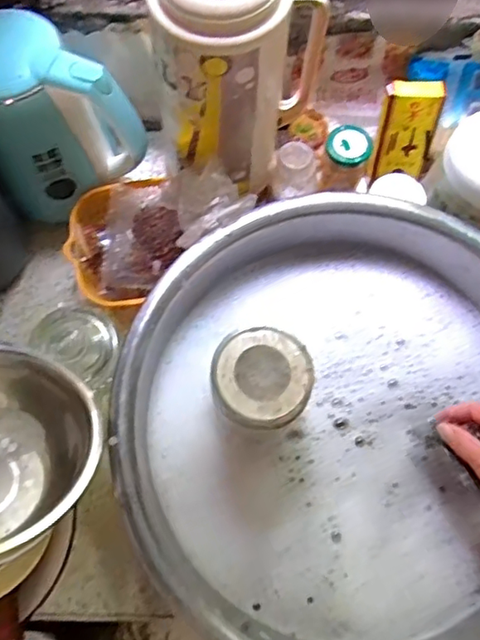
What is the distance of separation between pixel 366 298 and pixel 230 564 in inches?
11.11

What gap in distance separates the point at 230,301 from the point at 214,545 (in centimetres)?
22.9

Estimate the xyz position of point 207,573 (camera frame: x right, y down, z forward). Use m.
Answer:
(-0.028, 0.217, 0.501)

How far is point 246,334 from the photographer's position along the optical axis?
43.0cm

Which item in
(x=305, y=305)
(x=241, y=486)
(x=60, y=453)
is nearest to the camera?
(x=60, y=453)

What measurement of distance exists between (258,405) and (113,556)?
0.266 m

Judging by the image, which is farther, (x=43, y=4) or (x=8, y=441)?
(x=43, y=4)

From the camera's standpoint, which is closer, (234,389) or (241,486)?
(234,389)

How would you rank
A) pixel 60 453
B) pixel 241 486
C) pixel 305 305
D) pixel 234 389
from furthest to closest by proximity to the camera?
1. pixel 305 305
2. pixel 241 486
3. pixel 60 453
4. pixel 234 389

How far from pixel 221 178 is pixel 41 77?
7.27 inches

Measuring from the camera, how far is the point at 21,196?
0.618 metres

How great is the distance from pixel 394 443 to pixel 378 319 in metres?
0.121

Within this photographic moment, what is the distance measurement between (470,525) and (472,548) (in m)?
0.019

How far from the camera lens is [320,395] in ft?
1.824

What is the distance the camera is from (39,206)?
2.073 ft

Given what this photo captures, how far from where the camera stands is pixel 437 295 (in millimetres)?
587

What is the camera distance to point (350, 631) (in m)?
0.497

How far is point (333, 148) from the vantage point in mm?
606

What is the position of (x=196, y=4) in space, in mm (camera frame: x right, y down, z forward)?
(-33, -241, 417)

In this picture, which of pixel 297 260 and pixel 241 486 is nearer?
pixel 241 486

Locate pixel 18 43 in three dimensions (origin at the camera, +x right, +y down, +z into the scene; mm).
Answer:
(-201, -251, 491)

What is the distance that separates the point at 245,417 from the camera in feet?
1.350

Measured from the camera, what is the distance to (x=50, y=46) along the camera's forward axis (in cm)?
49.9
